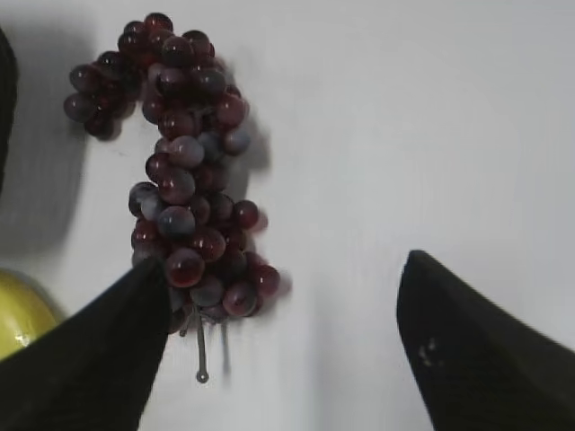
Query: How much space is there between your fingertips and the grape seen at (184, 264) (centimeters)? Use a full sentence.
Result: Measured from the fingertips, the grape seen at (184, 264) is 10.9 centimeters away.
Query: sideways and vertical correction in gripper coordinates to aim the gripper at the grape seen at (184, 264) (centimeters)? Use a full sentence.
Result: The alignment correction needed for the grape seen at (184, 264) in the end effector's frame is 4.8 centimeters to the left and 4.6 centimeters down.
